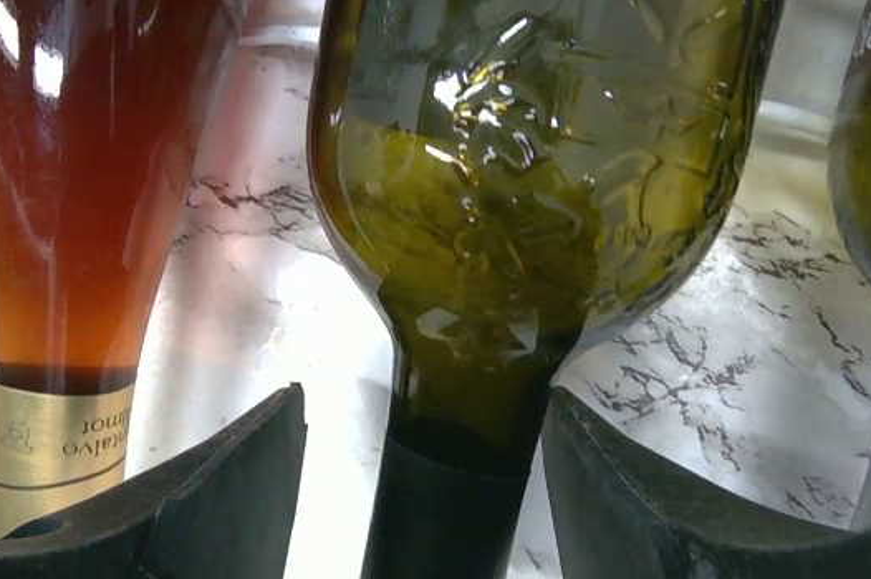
For alignment with the dark green bottle at (537, 91), what lateral step should the arm take, in centimetres? Roughly is fine. The side-to-side move that centers the gripper on the dark green bottle at (537, 91) is 2 cm to the right.
In image terms, is the amber wine bottle at (78, 33) left of the end effector? Reply YES or NO. YES
Suppose you drive the end effector forward by 6.1 cm. Would you still come up short of the amber wine bottle at (78, 33)? Reply YES or NO. NO
